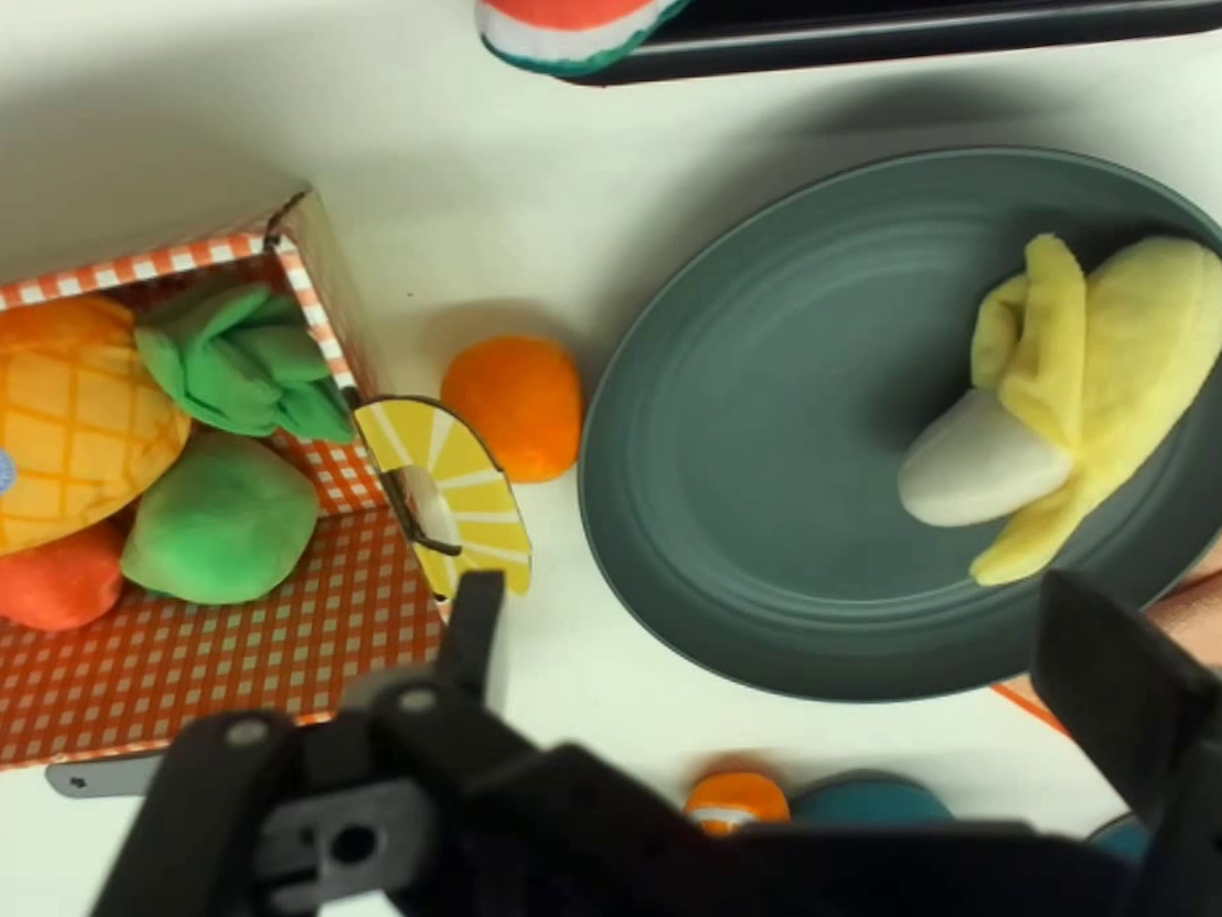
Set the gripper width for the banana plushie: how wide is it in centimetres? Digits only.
7.2
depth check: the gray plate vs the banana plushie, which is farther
gray plate
